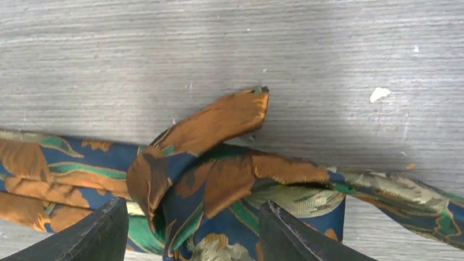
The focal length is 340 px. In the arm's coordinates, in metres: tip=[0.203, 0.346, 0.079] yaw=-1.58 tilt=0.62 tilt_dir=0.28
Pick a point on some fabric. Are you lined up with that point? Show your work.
Fabric: at (195, 183)
Going straight down, the gripper lands at: (196, 201)
Gap right in the picture ≈ -0.003 m
Gap up in the picture ≈ 0.006 m
Picture right, in the arm's axes = (cos(yaw), sin(yaw)) = (cos(-1.58), sin(-1.58)) = (-0.009, -1.000)
Picture up, in the arm's axes = (-sin(yaw), cos(yaw)) = (1.000, -0.009)
Move = gap right × picture right + gap up × picture up = -0.003 × (-0.009, -1.000) + 0.006 × (1.000, -0.009) = (0.006, 0.003) m
New position = tip + move = (0.203, 0.346) + (0.006, 0.003) = (0.209, 0.349) m
Length of the move = √(0.006² + 0.003²) = 0.007 m
Lined up (within 0.02 m)? 0.007 < 0.02, so yes
